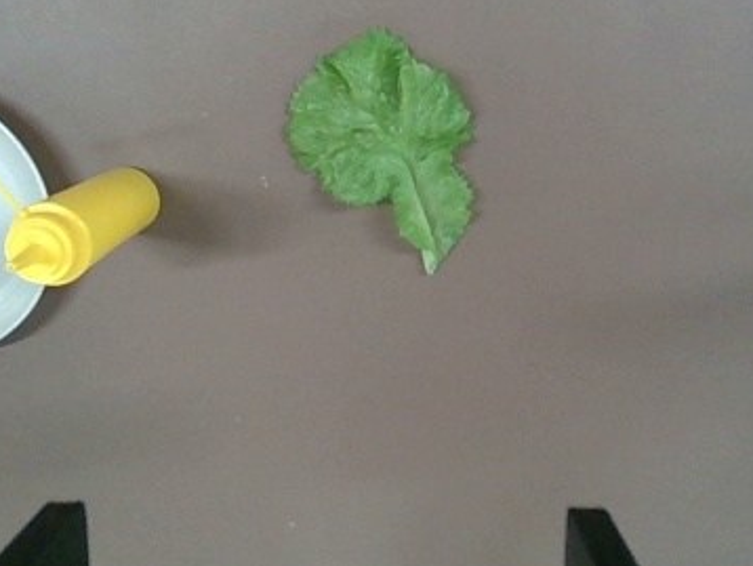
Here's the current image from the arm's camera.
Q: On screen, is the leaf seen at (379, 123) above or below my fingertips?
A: Above
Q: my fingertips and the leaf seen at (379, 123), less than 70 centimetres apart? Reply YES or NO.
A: YES
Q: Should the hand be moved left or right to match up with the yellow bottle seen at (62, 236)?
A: Left
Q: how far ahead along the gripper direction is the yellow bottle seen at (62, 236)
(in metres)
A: About 0.281 metres
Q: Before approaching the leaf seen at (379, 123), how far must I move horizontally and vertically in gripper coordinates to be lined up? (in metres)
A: 0.009 metres to the right, 0.087 metres up
